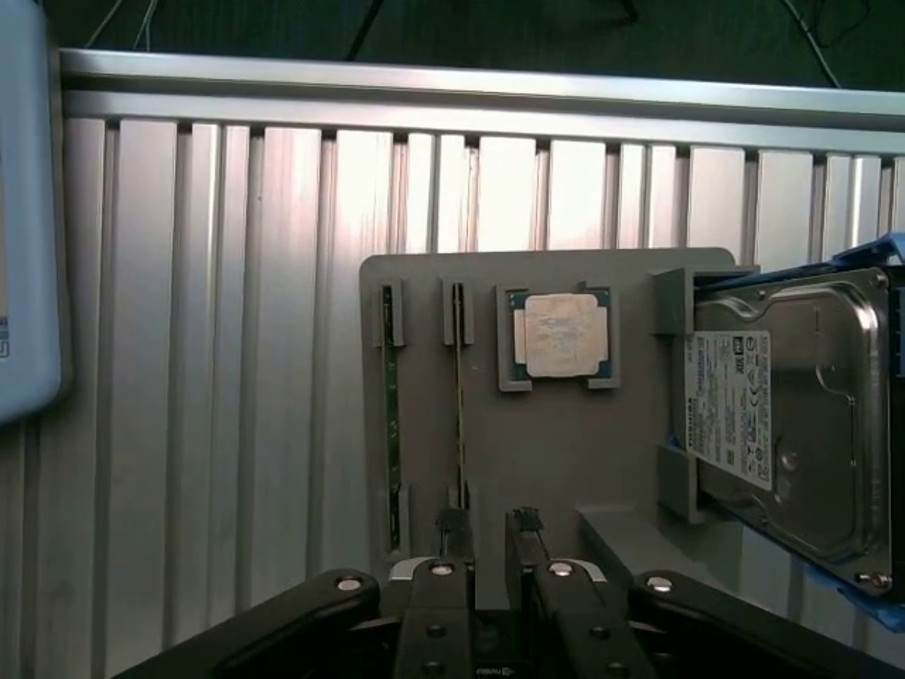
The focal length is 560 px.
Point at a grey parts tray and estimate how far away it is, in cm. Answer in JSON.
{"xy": [552, 444], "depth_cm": 30.5}
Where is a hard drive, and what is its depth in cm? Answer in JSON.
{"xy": [809, 345], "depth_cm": 18.7}
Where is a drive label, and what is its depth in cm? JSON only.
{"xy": [727, 364], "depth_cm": 24.1}
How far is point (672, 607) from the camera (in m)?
0.093
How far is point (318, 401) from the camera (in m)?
0.311
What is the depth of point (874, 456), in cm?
16.4
